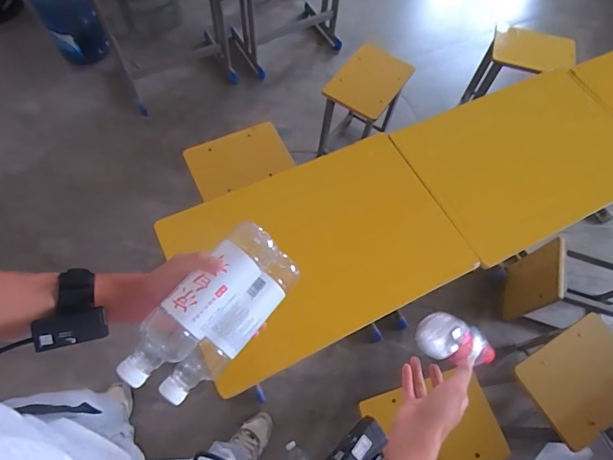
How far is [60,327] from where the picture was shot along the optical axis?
1.349 ft

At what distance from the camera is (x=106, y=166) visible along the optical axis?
1825 mm

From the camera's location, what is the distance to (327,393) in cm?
139.8

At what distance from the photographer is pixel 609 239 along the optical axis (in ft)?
5.875

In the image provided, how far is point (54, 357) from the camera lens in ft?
4.752

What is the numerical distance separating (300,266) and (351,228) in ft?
0.497

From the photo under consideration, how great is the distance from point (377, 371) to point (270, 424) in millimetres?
442

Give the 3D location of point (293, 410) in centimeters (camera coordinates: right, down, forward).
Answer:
(-4.5, 62.6, 138.1)

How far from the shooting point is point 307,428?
1.362 m

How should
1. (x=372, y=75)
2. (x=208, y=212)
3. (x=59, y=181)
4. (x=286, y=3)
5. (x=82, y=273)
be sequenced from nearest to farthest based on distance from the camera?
(x=82, y=273)
(x=208, y=212)
(x=372, y=75)
(x=59, y=181)
(x=286, y=3)

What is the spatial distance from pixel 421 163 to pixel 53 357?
4.736ft

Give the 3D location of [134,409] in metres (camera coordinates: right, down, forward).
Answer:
(-0.595, 0.621, 1.373)

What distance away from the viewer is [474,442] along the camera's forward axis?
1009 mm

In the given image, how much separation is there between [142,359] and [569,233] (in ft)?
6.390

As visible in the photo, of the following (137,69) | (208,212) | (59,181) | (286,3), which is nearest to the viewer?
(208,212)

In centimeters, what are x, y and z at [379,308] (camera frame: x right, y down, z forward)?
(16.6, 17.8, 91.1)

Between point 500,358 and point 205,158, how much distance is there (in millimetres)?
1297

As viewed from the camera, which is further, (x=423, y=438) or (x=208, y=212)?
(x=208, y=212)

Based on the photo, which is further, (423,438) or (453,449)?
(453,449)

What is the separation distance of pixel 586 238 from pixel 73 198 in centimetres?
225.1

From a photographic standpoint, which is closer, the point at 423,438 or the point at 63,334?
the point at 63,334

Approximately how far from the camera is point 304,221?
948 millimetres

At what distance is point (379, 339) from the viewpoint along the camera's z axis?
149.4cm
